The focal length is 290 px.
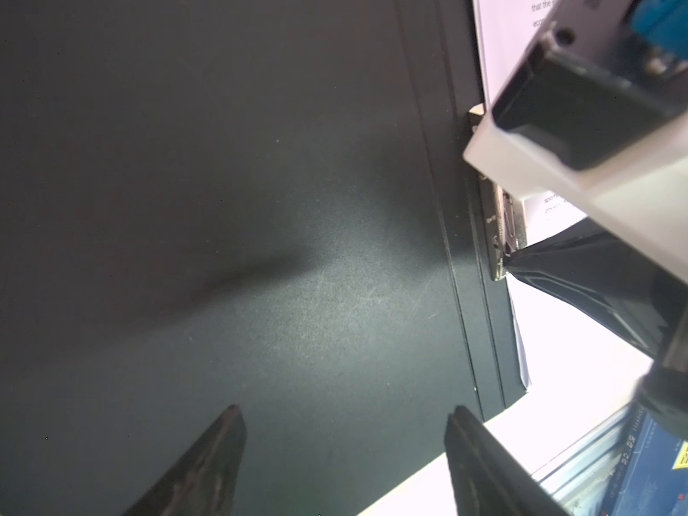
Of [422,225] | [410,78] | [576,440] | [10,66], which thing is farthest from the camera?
[576,440]

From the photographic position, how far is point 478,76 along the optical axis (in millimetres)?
149

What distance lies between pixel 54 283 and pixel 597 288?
0.678 ft

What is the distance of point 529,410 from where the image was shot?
237mm

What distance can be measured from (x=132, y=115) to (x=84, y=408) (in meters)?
0.115

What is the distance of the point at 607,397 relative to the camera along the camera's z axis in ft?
0.911

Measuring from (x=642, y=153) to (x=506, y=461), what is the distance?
71 mm

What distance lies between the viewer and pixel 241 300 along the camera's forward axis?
0.135 metres

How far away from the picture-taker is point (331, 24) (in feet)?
0.395

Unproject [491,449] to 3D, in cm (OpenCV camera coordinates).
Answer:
(3.7, 4.5, 7.2)

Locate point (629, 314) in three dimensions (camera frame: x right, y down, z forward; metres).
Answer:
(0.104, 0.019, 0.105)

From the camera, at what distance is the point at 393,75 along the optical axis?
13.4 centimetres

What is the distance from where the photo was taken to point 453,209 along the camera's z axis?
6.41 inches

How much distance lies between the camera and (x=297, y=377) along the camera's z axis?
0.154 meters

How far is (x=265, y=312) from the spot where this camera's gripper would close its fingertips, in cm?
6.5

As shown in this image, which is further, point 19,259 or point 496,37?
point 496,37

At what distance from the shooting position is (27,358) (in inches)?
4.40

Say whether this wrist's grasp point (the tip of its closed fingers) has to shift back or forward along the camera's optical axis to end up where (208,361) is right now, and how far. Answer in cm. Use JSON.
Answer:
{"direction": "forward", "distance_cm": 4.2}

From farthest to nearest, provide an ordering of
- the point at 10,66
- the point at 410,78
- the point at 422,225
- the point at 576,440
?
the point at 576,440
the point at 422,225
the point at 410,78
the point at 10,66

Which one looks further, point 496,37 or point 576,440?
point 576,440

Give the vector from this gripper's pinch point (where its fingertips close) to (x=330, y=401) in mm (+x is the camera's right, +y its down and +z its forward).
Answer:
(-7, 26, 71)

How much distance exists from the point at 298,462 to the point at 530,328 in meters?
0.179

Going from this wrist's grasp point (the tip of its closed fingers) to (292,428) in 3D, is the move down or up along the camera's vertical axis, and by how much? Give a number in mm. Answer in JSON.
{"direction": "down", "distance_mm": 38}

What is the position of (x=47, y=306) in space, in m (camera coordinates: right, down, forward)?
(-0.113, 0.017, 0.110)

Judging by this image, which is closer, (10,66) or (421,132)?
(10,66)

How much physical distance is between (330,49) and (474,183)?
0.327 feet

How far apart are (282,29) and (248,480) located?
206mm
